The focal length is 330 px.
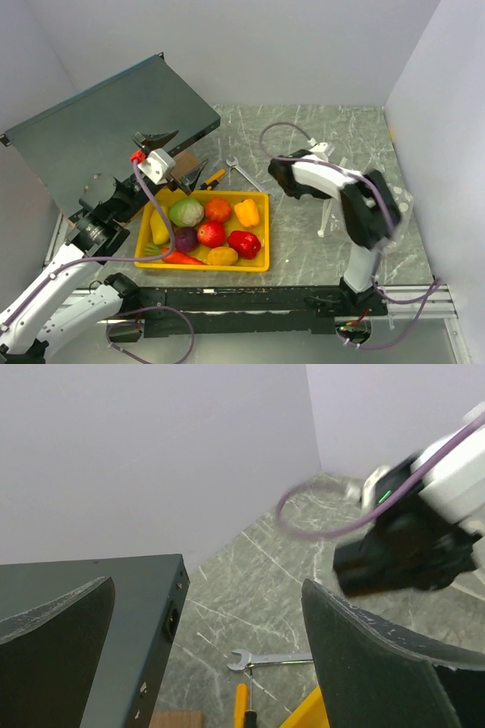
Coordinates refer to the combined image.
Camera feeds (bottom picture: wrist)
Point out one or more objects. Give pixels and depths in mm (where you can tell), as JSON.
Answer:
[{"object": "dark metal box", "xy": [74, 584]}, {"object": "wrench", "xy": [271, 659], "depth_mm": 544}]

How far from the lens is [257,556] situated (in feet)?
2.515

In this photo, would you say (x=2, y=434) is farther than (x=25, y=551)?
No

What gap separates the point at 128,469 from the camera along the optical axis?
24.08 inches

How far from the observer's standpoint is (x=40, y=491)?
1.714 feet

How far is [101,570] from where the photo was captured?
1.100 feet

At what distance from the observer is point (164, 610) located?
0.924 feet

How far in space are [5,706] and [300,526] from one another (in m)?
0.772

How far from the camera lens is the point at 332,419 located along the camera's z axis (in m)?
0.878

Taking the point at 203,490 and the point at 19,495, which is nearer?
the point at 19,495

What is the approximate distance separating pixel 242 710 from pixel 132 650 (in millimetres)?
294

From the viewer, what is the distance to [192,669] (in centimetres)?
57.1

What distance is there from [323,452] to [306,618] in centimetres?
90.1

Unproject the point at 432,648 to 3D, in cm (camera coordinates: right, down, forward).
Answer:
(4.4, 2.4, 7.8)

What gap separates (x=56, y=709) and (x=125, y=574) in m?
0.238

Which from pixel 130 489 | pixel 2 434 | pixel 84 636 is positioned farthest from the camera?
pixel 130 489

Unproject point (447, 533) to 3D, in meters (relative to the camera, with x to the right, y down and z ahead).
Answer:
(0.189, -0.012, 0.313)

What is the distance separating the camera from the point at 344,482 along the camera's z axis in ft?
2.999
